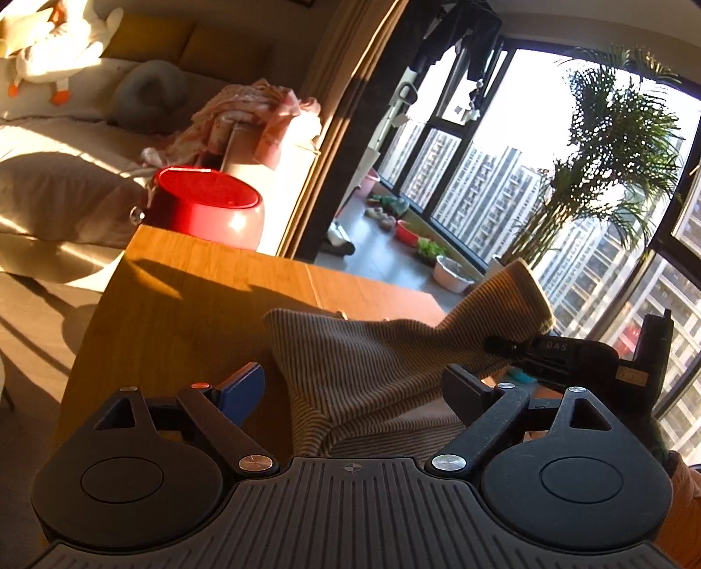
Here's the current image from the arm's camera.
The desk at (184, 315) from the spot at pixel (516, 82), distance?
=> Approx. 10.5 feet.
